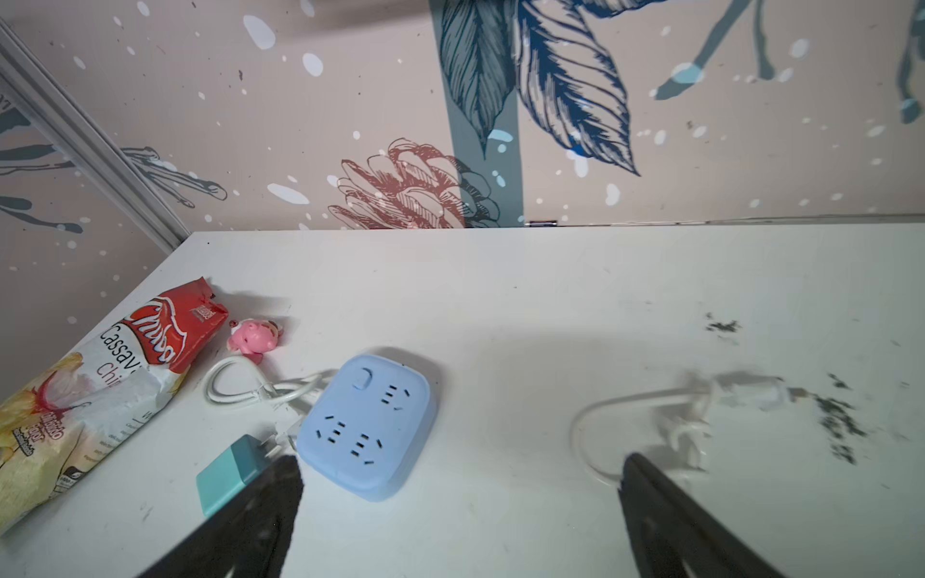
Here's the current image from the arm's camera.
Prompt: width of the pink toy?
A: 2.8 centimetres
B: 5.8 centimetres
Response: B

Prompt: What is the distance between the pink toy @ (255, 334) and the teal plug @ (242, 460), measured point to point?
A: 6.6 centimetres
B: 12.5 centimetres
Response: B

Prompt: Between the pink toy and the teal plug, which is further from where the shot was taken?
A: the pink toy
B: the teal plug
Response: A

